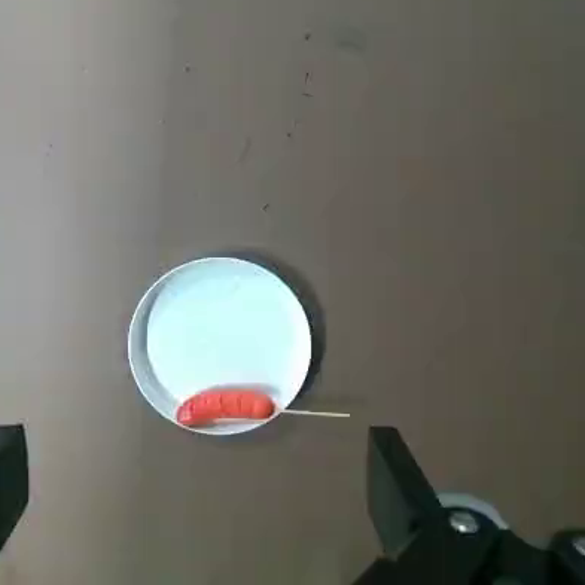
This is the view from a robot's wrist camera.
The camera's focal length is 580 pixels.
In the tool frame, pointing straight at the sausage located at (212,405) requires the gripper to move down.
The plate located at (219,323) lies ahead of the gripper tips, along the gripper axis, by 42.8 cm.
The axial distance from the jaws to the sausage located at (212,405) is 40.4 cm.
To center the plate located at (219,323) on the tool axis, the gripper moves 0.7 cm to the left and 9.1 cm down.
